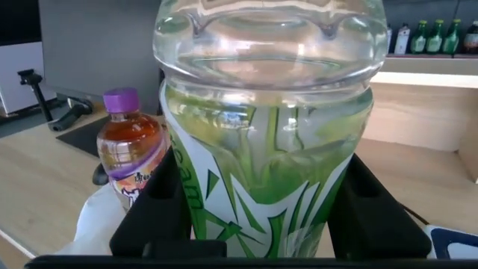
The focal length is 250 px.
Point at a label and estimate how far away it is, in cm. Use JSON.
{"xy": [135, 175], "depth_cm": 22.5}
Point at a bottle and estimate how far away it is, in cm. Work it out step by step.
Location: (130, 140)
Edge pixels: (100, 157), (162, 131)
Size in pixels = √((162 - 100)² + (157 - 131)²) = 67 px
Physical size ≈ 6.1 cm
Depth = focal length × physical size / size in pixels = 250 × 6.1 / 67 = 22.8 cm
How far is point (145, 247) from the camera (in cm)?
6.2
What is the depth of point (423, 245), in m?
0.062
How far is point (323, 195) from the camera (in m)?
0.077
